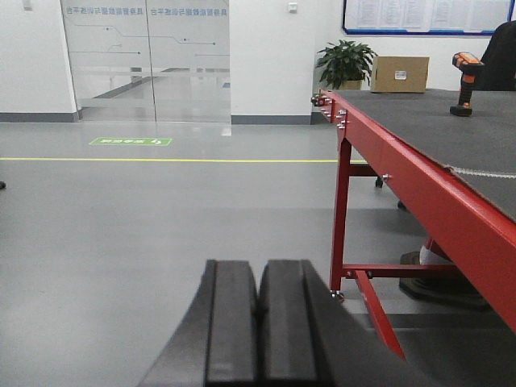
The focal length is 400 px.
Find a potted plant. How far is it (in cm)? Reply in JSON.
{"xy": [347, 60], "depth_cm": 420.8}
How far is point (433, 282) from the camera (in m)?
1.634
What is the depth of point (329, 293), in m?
0.103
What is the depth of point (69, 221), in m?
2.220
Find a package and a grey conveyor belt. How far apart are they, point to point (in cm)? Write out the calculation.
Package: pixel (395, 74), depth ≈ 170.7 cm
Grey conveyor belt: pixel (476, 144), depth ≈ 86.5 cm
Offset across the image ≈ 39.3 cm
Depth offset = 170.7 - 86.5 = 84.2 cm
Total distance = √(offset across the image² + depth offset²) = √(39.3² + 84.2²) = 92.9 cm
